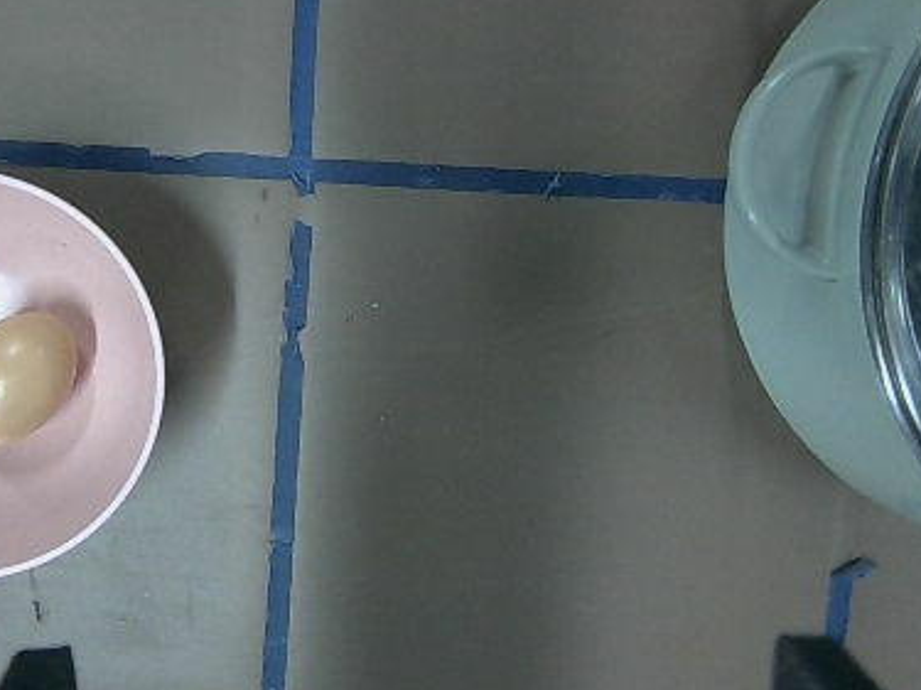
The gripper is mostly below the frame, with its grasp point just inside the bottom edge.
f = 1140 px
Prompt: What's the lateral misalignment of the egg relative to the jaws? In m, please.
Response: From here, 0.134 m left.

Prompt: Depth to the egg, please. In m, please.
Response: 0.437 m or so.

